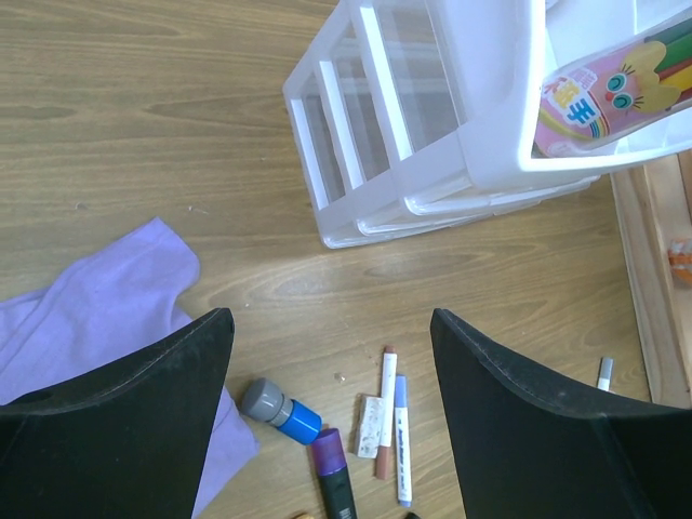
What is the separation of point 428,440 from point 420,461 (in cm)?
2.2

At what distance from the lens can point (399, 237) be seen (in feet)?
1.48

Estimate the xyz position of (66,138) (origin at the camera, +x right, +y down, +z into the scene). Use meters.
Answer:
(-0.214, -0.096, 0.318)

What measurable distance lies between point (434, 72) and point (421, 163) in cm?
6.0

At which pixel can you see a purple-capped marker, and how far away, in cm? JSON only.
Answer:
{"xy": [336, 476], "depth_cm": 36.4}

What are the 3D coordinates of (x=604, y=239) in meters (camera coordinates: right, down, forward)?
(0.384, -0.038, 0.629)

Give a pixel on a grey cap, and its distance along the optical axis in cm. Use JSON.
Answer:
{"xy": [279, 411], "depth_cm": 33.6}

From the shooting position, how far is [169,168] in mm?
350

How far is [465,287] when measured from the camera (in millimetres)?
485

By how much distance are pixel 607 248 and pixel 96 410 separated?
0.71 m

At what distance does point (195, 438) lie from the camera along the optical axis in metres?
0.12

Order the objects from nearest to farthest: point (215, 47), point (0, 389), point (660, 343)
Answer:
point (0, 389)
point (215, 47)
point (660, 343)

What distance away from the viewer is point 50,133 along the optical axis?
0.31m

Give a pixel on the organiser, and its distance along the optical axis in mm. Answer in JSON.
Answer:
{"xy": [433, 120], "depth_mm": 276}

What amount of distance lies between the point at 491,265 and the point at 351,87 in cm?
28.1

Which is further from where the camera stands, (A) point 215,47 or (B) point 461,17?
(A) point 215,47

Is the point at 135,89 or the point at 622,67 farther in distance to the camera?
the point at 135,89

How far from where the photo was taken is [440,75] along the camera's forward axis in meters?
0.26

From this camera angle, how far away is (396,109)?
282 mm

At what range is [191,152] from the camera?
1.182 feet
